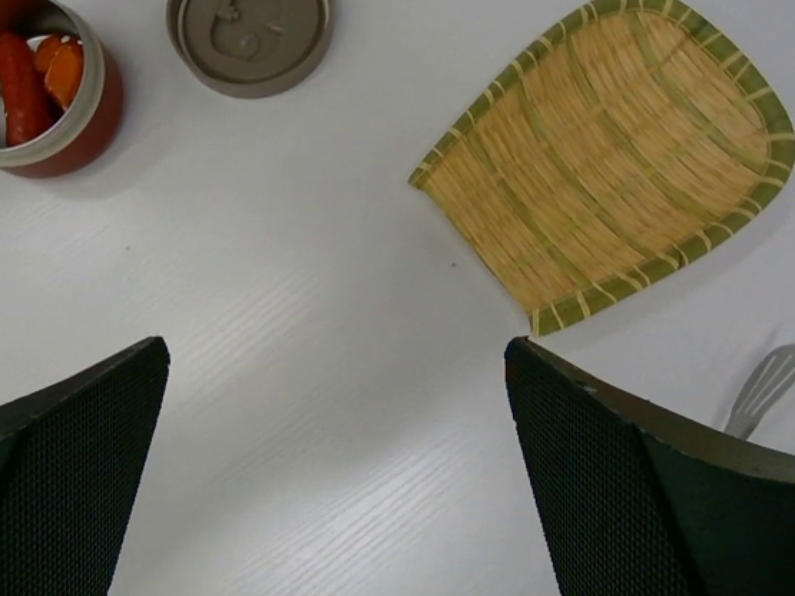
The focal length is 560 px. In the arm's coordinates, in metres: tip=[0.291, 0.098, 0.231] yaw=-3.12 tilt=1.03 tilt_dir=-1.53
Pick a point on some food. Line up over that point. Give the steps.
Food: pixel (26, 105)
Going straight down, the gripper lands at: (348, 360)
Gap right in the image ≈ -0.212 m
Gap up in the image ≈ 0.163 m
Image right, in the arm's axes = (cos(yaw), sin(yaw)) = (cos(-3.12), sin(-3.12)) = (-1.000, -0.022)
Image up, in the arm's axes = (-sin(yaw), cos(yaw)) = (0.022, -1.000)
Move = gap right × image right + gap up × image up = -0.212 × (-1.000, -0.022) + 0.163 × (0.022, -1.000) = (0.216, -0.158) m
Goal = tip + move = (0.291, 0.098) + (0.216, -0.158) = (0.507, -0.060) m
Distance to move = √(0.216² + (-0.158)²) = 0.268 m
Already lined up (within 0.02 m)? 0.268 ≥ 0.02, so no
